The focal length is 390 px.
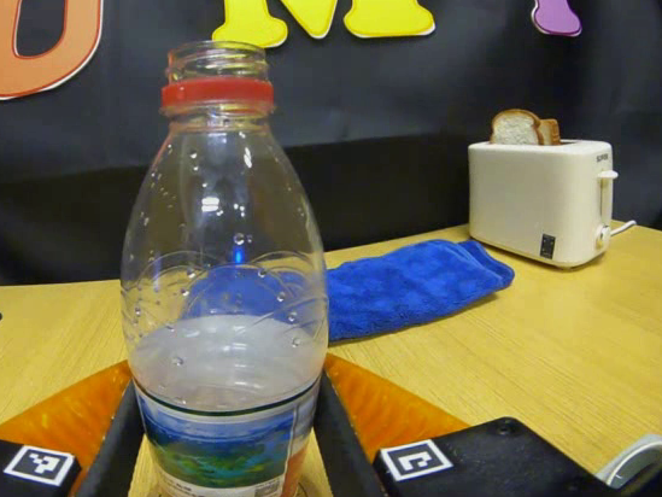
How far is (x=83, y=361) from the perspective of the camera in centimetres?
27.4

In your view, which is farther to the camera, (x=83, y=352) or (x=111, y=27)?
(x=111, y=27)

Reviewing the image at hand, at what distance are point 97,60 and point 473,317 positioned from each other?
0.582 meters

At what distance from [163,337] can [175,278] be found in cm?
1.9

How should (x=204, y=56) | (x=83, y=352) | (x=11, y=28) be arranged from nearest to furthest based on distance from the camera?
(x=204, y=56)
(x=83, y=352)
(x=11, y=28)

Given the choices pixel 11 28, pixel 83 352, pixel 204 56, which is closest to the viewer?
pixel 204 56

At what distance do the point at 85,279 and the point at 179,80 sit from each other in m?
0.516

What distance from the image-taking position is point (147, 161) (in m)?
0.437

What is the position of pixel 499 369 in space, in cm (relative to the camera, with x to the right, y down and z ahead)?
(13.5, 10.7, 26.3)

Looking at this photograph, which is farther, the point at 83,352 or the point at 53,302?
the point at 53,302

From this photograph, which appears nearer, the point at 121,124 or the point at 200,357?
the point at 200,357

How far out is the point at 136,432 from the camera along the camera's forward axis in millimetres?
96

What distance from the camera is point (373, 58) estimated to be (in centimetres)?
47.6

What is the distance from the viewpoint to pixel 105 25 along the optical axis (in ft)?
1.248

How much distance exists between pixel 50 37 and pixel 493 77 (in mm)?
693

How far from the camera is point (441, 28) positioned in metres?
0.484

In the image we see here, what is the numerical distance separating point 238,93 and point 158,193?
0.117 ft

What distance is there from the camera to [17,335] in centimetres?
29.3

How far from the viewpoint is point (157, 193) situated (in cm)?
8.7

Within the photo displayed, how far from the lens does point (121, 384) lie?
0.348ft

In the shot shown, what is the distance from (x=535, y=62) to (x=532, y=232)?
1.129 feet

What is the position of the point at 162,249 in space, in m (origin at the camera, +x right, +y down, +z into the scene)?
(-0.041, 0.001, 0.086)

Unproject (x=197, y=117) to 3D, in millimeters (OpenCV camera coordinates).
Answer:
(-33, -38, 87)
